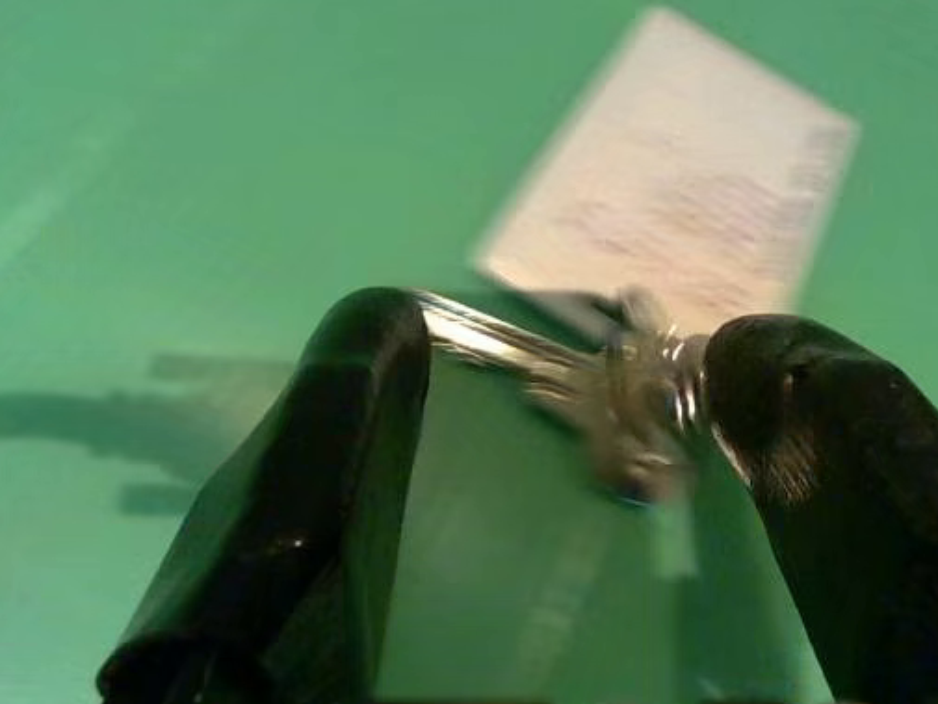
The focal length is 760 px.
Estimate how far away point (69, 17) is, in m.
0.129
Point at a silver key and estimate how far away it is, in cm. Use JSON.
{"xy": [630, 394], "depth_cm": 11.5}
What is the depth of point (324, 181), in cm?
12.3
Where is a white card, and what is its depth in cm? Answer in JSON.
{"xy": [688, 184], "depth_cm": 13.9}
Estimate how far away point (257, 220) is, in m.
0.118
